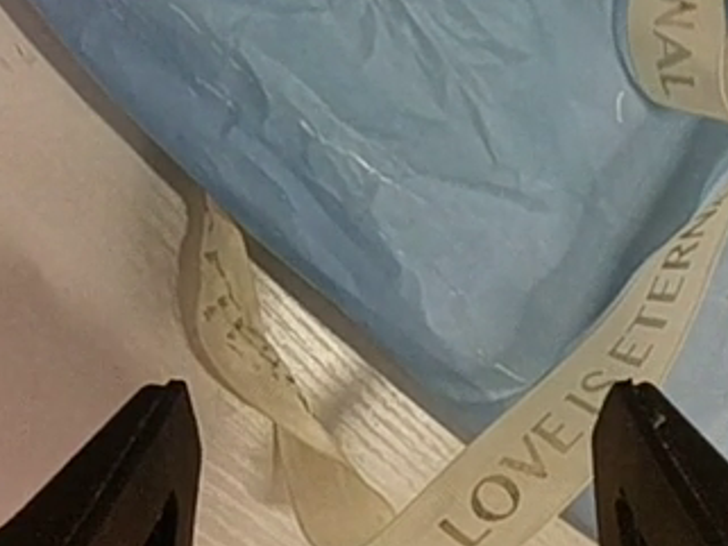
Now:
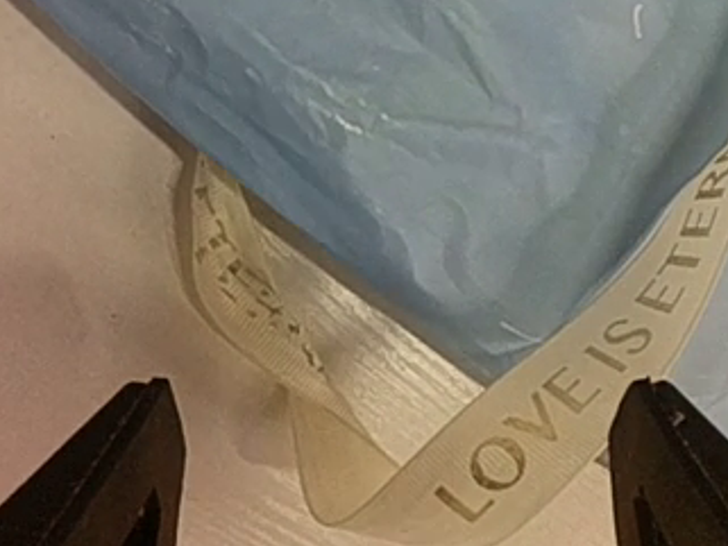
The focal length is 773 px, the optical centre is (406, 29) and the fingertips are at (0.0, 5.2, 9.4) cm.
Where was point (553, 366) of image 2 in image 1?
[541, 411]
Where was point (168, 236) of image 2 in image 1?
[173, 297]
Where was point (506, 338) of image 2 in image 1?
[501, 381]
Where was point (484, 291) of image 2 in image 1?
[484, 335]
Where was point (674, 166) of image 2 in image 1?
[645, 239]
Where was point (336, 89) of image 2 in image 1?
[373, 144]
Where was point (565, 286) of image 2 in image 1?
[552, 336]
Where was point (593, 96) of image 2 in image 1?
[580, 169]
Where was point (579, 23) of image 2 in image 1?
[571, 105]
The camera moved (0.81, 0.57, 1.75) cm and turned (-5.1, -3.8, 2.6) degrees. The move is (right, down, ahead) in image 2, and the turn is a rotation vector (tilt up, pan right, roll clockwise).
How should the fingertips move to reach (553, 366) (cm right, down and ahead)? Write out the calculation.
Match in image 1: (541, 411)
Lens distortion: too large to triangulate
Depth: about 13.4 cm
Right of the camera: about 2.8 cm
Down from the camera: about 6.3 cm
Offset = (right, down, depth) - fingertips = (2.8, 6.3, 13.4) - (0.0, 5.2, 9.4) = (2.8, 1.1, 4.0) cm
If I closed now, would that point be between the fingertips? no
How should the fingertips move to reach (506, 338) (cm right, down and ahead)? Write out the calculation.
Match in image 1: (501, 381)
Lens distortion: too large to triangulate
Depth: about 13.7 cm
Right of the camera: about 1.9 cm
Down from the camera: about 5.8 cm
Offset = (right, down, depth) - fingertips = (1.9, 5.8, 13.7) - (0.0, 5.2, 9.4) = (1.9, 0.6, 4.3) cm
If I closed now, would that point be between the fingertips? no
